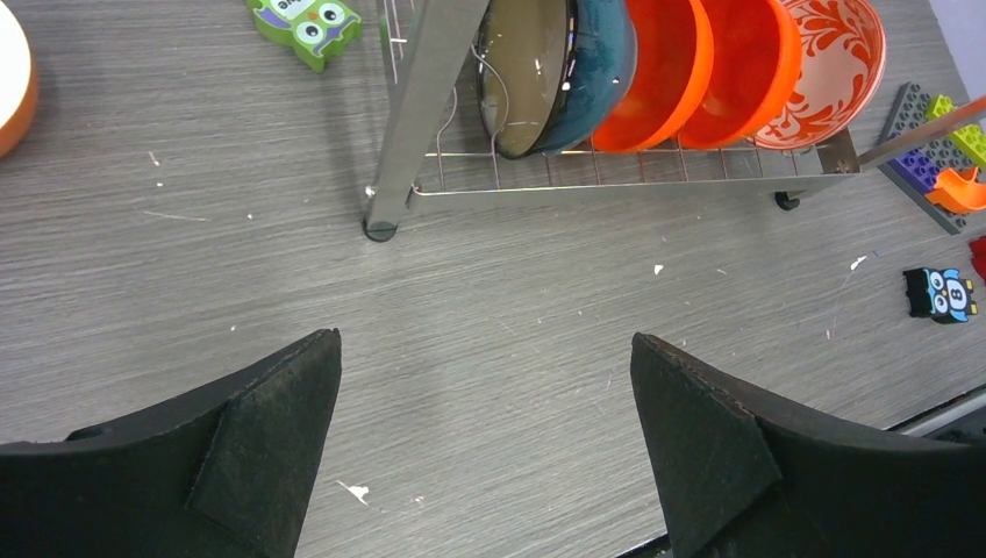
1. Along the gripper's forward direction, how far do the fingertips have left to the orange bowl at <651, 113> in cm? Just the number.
21.6
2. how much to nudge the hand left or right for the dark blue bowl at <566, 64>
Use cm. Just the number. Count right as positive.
4.0
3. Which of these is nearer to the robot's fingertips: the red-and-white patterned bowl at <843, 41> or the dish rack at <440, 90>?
dish rack
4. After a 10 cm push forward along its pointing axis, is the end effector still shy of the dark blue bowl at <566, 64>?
yes
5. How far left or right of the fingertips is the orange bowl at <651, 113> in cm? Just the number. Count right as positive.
10.8
